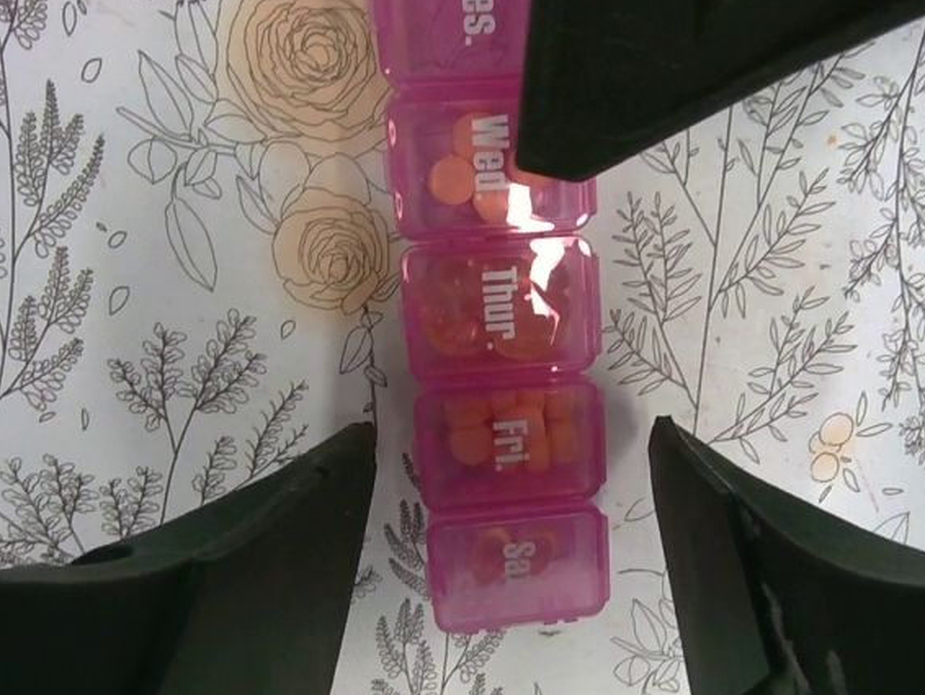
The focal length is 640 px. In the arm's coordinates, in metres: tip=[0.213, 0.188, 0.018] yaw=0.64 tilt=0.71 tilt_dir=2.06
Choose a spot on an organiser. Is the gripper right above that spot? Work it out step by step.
Organiser: pixel (520, 564)
Spot straight below the gripper: (512, 438)
Offset right in the image: about 0.000 m
Offset up in the image: about -0.024 m
Image right, in the arm's axes = (cos(yaw), sin(yaw)) = (cos(0.64), sin(0.64)) = (0.802, 0.597)
Image up, in the arm's axes = (-sin(yaw), cos(yaw)) = (-0.597, 0.802)
Move = offset right * image right + offset up * image up = 0.000 * (0.802, 0.597) + (-0.024) * (-0.597, 0.802) = (0.014, -0.019) m
Target = tip + move = (0.213, 0.188) + (0.014, -0.019) = (0.227, 0.169) m
Distance to move = sqrt(0.014^2 + (-0.019)^2) = 0.024 m
Lined up (within 0.02 m)? 0.024 >= 0.02, so no
